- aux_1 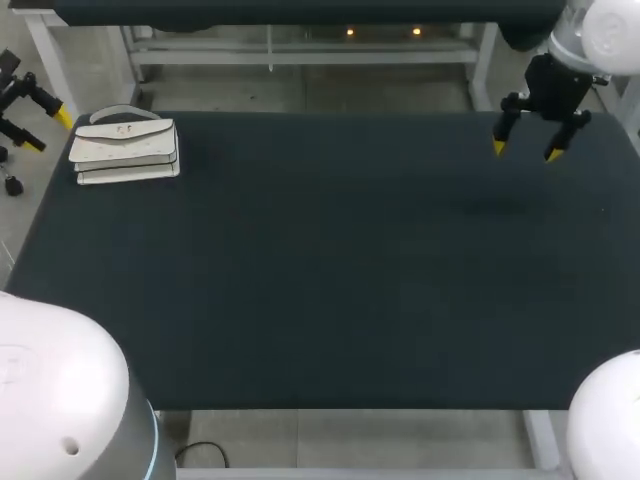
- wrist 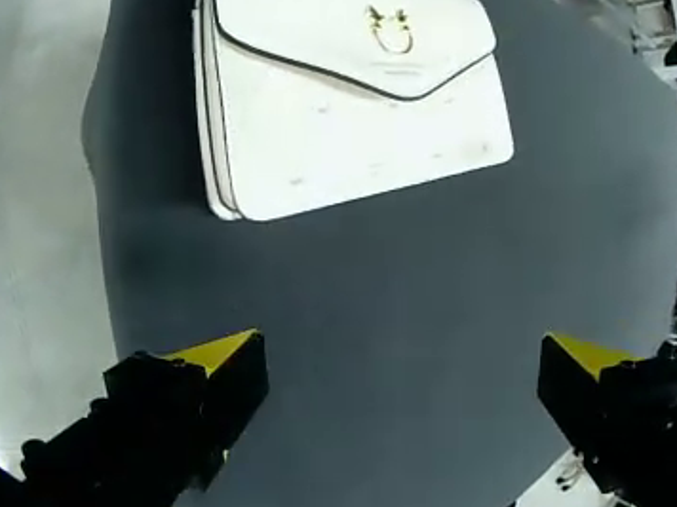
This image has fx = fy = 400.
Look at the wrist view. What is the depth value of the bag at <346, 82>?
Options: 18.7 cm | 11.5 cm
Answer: 18.7 cm
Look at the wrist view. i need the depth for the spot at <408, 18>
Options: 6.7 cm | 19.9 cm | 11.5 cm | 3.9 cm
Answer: 19.9 cm
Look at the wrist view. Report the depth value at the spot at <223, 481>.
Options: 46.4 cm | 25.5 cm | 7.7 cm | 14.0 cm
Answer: 25.5 cm
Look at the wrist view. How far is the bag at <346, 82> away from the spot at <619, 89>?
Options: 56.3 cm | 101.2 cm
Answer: 56.3 cm
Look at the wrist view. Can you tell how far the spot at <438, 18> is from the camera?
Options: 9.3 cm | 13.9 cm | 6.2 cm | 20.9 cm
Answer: 20.9 cm
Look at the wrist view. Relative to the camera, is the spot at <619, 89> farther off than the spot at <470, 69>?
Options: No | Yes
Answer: Yes
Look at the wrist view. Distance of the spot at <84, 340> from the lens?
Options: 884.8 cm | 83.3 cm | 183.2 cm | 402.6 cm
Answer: 83.3 cm
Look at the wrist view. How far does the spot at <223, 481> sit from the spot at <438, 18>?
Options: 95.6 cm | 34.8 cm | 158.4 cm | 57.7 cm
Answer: 34.8 cm
